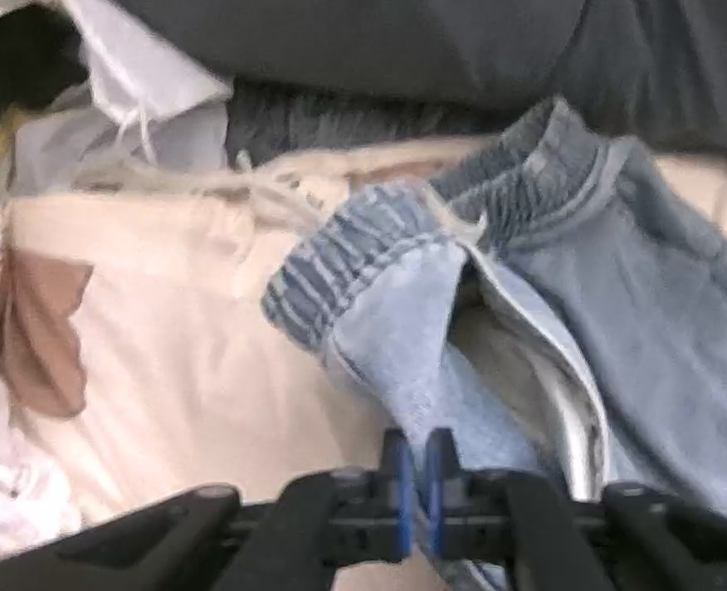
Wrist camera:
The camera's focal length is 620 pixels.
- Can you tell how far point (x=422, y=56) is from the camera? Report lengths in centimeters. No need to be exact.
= 34
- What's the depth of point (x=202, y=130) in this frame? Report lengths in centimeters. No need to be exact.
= 38
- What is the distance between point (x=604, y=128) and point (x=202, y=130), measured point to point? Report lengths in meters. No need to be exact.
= 0.28
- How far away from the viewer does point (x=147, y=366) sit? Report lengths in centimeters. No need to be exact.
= 34
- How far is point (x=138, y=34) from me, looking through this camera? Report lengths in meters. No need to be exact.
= 0.30
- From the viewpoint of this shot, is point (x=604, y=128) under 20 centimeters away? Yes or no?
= No
